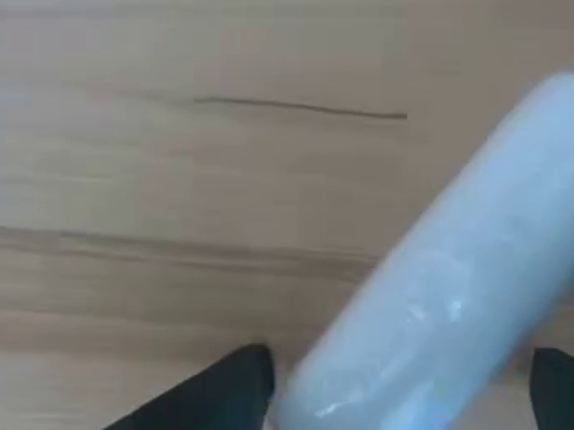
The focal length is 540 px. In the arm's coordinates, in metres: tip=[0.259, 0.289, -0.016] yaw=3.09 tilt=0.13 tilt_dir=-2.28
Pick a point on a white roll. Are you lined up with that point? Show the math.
White roll: pixel (471, 284)
Going straight down, the gripper lands at: (405, 363)
Gap right in the image ≈ 0.008 m
Gap up in the image ≈ 0.020 m
Image right, in the arm's axes = (cos(yaw), sin(yaw)) = (cos(3.09), sin(3.09)) = (-0.999, 0.052)
Image up, in the arm's axes = (-sin(yaw), cos(yaw)) = (-0.052, -0.999)
Move = gap right × image right + gap up × image up = 0.008 × (-0.999, 0.052) + 0.020 × (-0.052, -0.999) = (-0.009, -0.020) m
Goal = tip + move = (0.259, 0.289) + (-0.009, -0.020) = (0.250, 0.269) m
Distance to move = √((-0.009)² + (-0.020)²) = 0.022 m
Lined up (within 0.02 m)? 0.022 ≥ 0.02, so no
